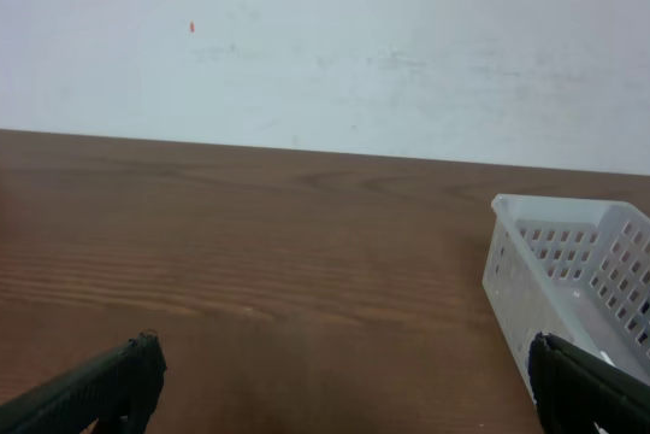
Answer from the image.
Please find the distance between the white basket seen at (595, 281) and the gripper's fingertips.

I'd put it at 0.358 m.

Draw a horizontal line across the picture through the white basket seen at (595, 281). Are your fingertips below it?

Yes.

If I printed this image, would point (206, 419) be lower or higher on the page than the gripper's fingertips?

Point (206, 419) is lower in the image.

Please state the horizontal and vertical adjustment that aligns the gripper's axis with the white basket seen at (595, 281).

Move the gripper 0.236 m right and 0.141 m down.

